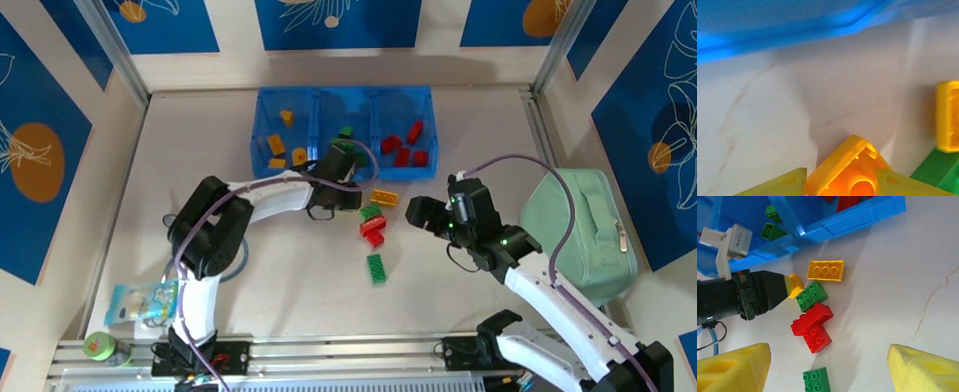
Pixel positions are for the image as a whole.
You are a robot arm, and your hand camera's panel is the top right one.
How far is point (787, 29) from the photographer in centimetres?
7.1

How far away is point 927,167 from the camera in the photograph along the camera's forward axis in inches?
4.47

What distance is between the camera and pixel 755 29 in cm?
6.4

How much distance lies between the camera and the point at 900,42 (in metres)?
0.115

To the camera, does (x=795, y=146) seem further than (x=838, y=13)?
Yes

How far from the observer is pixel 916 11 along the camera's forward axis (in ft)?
0.250

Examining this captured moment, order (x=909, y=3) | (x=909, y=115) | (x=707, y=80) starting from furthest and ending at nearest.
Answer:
(x=909, y=115) → (x=707, y=80) → (x=909, y=3)

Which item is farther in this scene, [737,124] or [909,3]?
[737,124]

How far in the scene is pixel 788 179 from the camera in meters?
0.082

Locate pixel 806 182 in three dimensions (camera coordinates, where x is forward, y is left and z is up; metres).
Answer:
(0.082, 0.008, -0.031)

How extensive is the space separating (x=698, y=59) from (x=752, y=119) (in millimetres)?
36

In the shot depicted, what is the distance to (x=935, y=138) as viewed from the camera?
0.396 feet

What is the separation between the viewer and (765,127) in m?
0.100

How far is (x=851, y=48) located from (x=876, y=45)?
0.013 m

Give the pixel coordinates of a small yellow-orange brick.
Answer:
(849, 192)

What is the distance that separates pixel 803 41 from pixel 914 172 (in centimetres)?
9.0

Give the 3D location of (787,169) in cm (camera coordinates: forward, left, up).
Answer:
(10.3, 1.8, -3.3)

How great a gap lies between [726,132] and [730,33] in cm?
5.0
